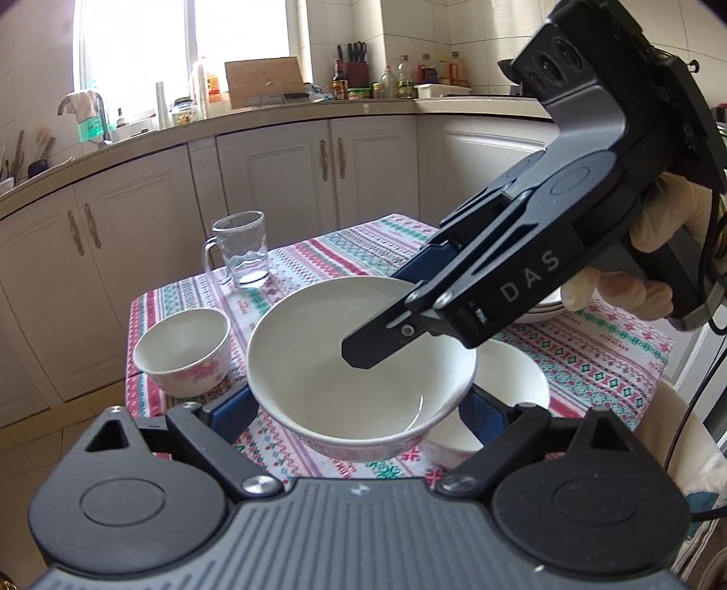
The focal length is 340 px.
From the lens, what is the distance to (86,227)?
72.8 cm

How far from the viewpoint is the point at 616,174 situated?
0.228ft

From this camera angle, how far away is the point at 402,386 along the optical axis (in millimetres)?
175

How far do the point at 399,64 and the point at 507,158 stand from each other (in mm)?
780

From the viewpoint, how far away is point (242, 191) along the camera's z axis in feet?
3.189

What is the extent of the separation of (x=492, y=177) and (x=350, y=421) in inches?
40.98

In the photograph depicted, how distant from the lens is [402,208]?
1.319 metres

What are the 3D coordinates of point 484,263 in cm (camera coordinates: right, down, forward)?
(3.7, -1.3, 9.6)

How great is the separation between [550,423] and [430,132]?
1274 millimetres

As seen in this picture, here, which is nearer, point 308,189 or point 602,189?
point 602,189

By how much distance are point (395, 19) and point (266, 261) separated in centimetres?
145.1

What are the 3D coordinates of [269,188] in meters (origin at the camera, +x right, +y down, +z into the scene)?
(-0.291, -0.376, 1.013)

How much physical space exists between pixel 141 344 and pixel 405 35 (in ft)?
5.445

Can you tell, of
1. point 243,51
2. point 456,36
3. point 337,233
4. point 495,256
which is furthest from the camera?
point 456,36

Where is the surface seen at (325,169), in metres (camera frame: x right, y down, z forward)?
(-0.119, -0.463, 1.088)

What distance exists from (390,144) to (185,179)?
2.422 ft

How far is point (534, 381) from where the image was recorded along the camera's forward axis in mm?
230

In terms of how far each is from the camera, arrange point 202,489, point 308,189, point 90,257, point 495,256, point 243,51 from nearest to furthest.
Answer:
1. point 202,489
2. point 495,256
3. point 90,257
4. point 308,189
5. point 243,51

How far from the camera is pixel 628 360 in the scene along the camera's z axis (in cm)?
27.7

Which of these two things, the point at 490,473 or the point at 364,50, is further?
the point at 364,50

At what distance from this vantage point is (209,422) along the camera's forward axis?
0.098 metres

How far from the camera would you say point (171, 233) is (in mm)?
896

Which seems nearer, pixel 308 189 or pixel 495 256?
pixel 495 256
